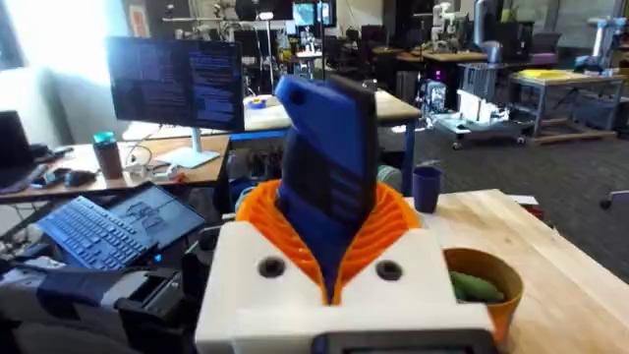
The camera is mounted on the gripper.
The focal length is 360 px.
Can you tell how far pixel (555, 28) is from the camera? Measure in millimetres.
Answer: Approximately 4970 millimetres.
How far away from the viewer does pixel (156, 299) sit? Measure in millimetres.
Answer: About 390 millimetres from the camera.
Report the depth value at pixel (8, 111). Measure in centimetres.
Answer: That's 166.9 centimetres.
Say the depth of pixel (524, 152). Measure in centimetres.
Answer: 367.4 centimetres.
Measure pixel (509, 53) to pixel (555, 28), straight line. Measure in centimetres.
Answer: It comes to 106.4 centimetres.
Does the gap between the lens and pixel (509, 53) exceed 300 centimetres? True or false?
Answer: True
